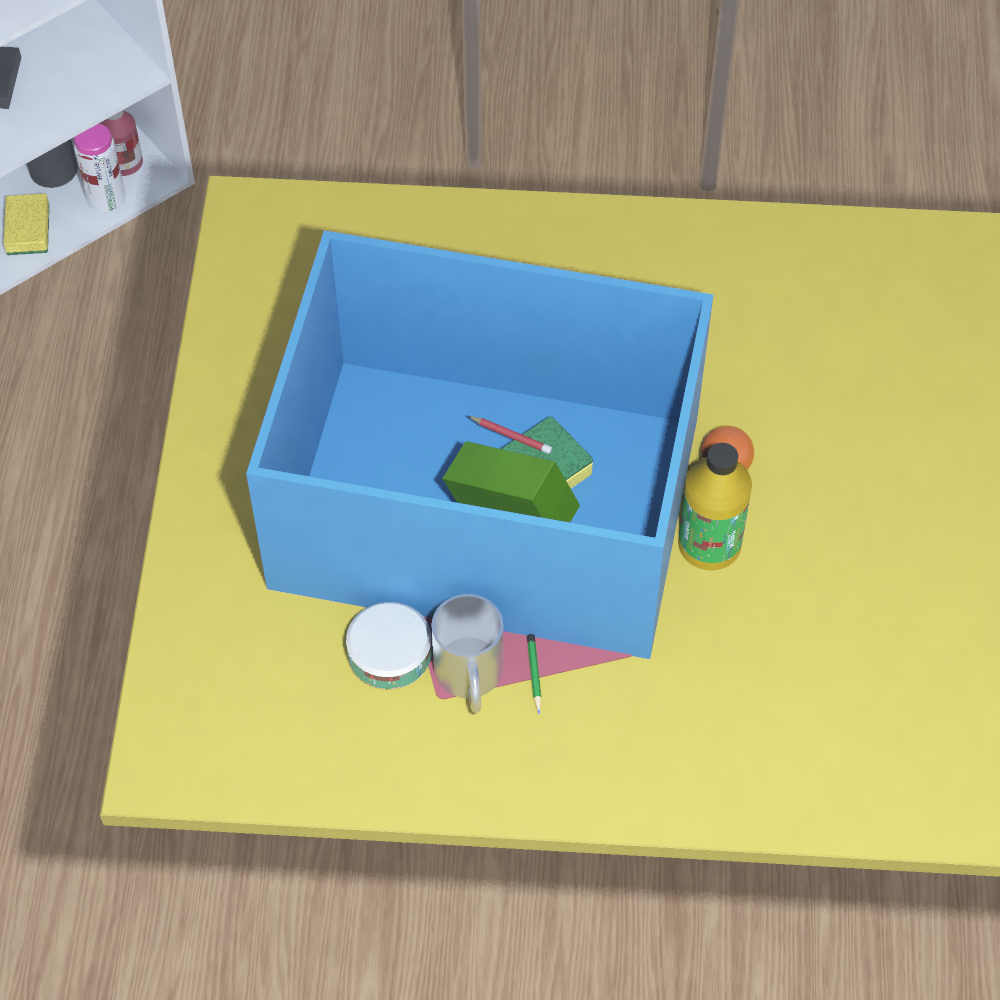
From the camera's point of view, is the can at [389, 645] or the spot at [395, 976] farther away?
the spot at [395, 976]
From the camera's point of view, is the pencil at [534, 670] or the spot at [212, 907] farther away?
the spot at [212, 907]
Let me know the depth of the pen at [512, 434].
~2.36 m
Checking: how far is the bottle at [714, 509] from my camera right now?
~2.22 m
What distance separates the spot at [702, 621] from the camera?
~2.29 m
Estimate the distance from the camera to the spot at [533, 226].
~2.56 m
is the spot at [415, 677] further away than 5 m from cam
no
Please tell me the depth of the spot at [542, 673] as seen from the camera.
~2.26 m
